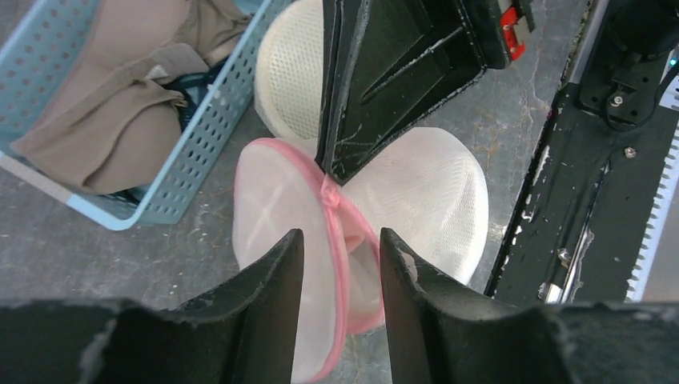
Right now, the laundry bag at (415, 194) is 0.066 meters from the gripper tips.
